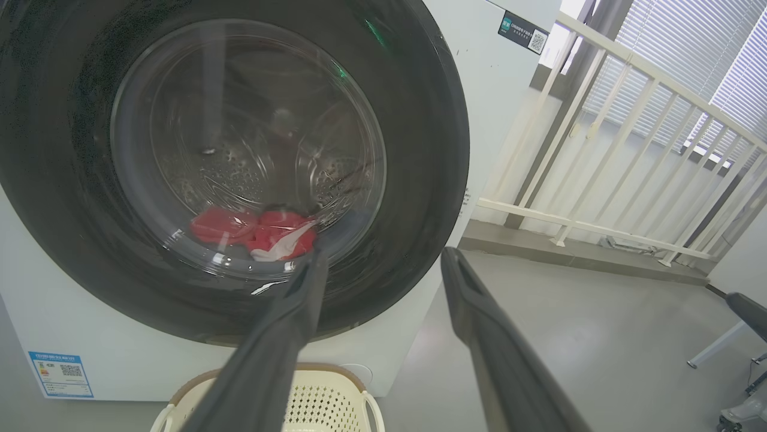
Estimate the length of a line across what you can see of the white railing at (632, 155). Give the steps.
Real span ~ 87.9 cm
Edges: (594, 232), (671, 78)
Apparent span = sqrt((671 - 594)**2 + (232 - 78)**2) = 172 px
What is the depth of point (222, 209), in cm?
44.1
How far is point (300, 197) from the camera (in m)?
0.455
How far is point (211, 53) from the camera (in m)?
0.303
